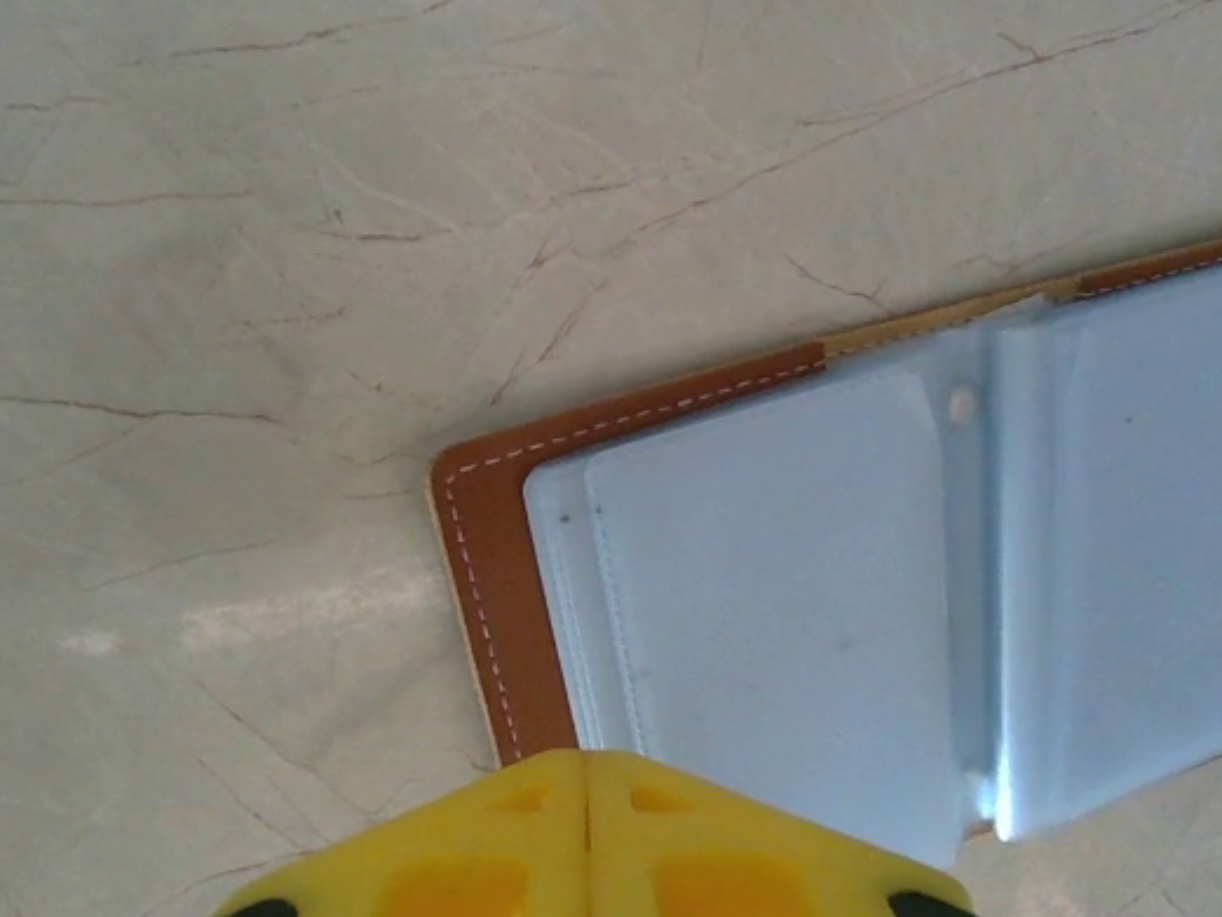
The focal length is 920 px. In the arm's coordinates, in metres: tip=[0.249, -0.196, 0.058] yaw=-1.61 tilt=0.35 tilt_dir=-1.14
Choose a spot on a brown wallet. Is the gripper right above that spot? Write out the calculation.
Brown wallet: pixel (481, 472)
Where the gripper would land: (504, 635)
Offset right in the picture ≈ -0.002 m
Offset up in the picture ≈ 0.023 m
Picture right, in the arm's axes = (cos(yaw), sin(yaw)) = (cos(-1.61), sin(-1.61)) = (-0.039, -0.999)
Picture up, in the arm's axes = (-sin(yaw), cos(yaw)) = (0.999, -0.039)
Move = offset right × picture right + offset up × picture up = -0.002 × (-0.039, -0.999) + 0.023 × (0.999, -0.039) = (0.023, 0.001) m
New position = tip + move = (0.249, -0.196) + (0.023, 0.001) = (0.272, -0.195) m
Length of the move = √(0.023² + 0.001²) = 0.023 m
Lined up (within 0.02 m)? 0.023 ≥ 0.02, so no
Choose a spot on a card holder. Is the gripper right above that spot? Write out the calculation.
Card holder: pixel (908, 653)
Where the gripper would land: (504, 635)
Offset right in the picture ≈ 0.063 m
Offset up in the picture ≈ -0.012 m
Picture right, in the arm's axes = (cos(yaw), sin(yaw)) = (cos(-1.61), sin(-1.61)) = (-0.039, -0.999)
Picture up, in the arm's axes = (-sin(yaw), cos(yaw)) = (0.999, -0.039)
Move = offset right × picture right + offset up × picture up = 0.063 × (-0.039, -0.999) + (-0.012) × (0.999, -0.039) = (-0.014, -0.062) m
New position = tip + move = (0.249, -0.196) + (-0.014, -0.062) = (0.235, -0.258) m
Length of the move = √((-0.014)² + (-0.062)²) = 0.064 m
Lined up (within 0.02 m)? 0.064 ≥ 0.02, so no
